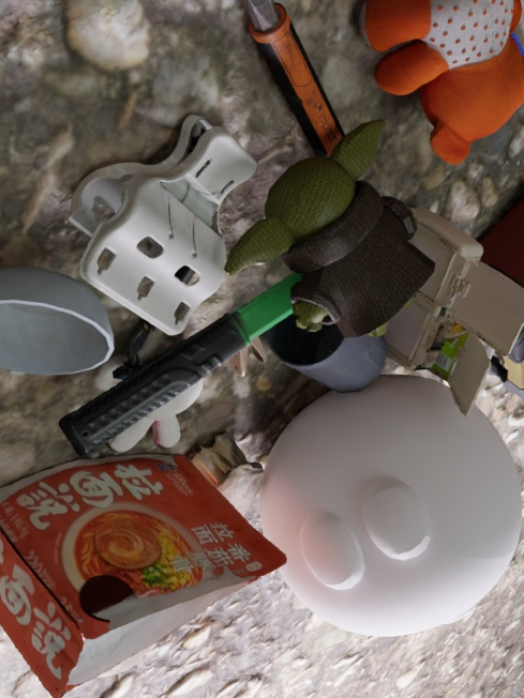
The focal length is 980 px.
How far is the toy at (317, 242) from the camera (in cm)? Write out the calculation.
Endpoints: (380, 120), (301, 328)
Physical size ≈ 17.5 cm
Apparent size = √((380 - 301)² + (328 - 120)²) = 222 px
Distance from the camera = focal length × physical size / apparent size = 980 × 17.5 / 222 = 77.3 cm
